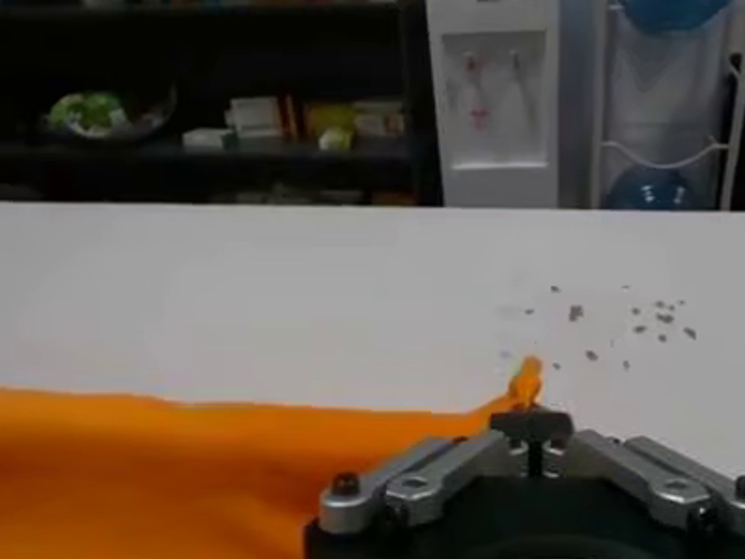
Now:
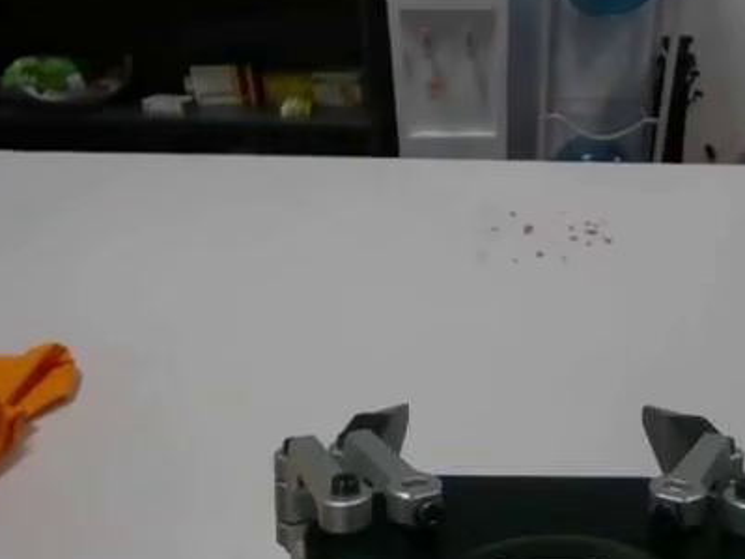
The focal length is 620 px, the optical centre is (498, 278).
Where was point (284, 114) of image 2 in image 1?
[323, 147]
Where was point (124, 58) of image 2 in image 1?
[169, 92]
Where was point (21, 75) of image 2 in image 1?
[67, 112]
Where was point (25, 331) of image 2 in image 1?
out of view
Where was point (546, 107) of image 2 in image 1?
[601, 134]
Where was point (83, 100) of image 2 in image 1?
[126, 135]
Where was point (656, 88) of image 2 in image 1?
[725, 111]
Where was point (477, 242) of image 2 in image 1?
[503, 332]
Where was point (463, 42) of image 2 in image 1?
[511, 65]
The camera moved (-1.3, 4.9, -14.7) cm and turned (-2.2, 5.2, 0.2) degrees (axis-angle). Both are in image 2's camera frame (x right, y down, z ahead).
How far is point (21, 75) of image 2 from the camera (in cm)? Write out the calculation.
In image 1: (67, 112)
Lens distortion: small
Without the rotation = (67, 112) rotated by (2.2, -5.2, -0.2) degrees = (-29, 75)
Disparity in x = -29 − 21 = -50 px
Pixels from centre = -29 − 498 = -527 px
Depth = (focal length × move right − pixels from centre × move ahead) ÷ disparity = (620 × (-1.3) − (-527) × (-14.7)) ÷ (-50) = (-806 − 7746.9) ÷ (-50) = -8552.9 ÷ (-50) = 171.1 cm
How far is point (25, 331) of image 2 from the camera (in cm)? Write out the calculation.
In image 1: out of view, so can't triangulate
Estimated depth ≈ 41.8 cm
